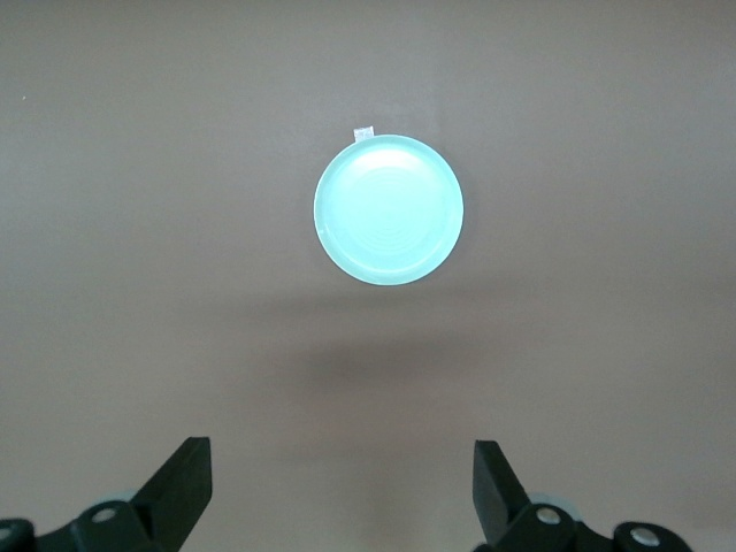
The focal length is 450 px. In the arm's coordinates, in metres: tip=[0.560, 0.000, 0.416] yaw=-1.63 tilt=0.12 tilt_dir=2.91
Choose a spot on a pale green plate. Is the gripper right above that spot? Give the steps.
Pale green plate: at (389, 211)
Going straight down, the gripper lands at: (370, 261)
Error right in the image ≈ 0.025 m
Error up in the image ≈ 0.064 m
Image right, in the arm's axes = (cos(yaw), sin(yaw)) = (cos(-1.63), sin(-1.63)) = (-0.059, -0.998)
Image up, in the arm's axes = (-sin(yaw), cos(yaw)) = (0.998, -0.059)
Move = error right × image right + error up × image up = 0.025 × (-0.059, -0.998) + 0.064 × (0.998, -0.059) = (0.062, -0.029) m
Goal = tip + move = (0.560, 0.000) + (0.062, -0.029) = (0.622, -0.029) m
Distance to move = √(0.062² + (-0.029)²) = 0.068 m
Lined up (within 0.02 m)? 0.068 ≥ 0.02, so no
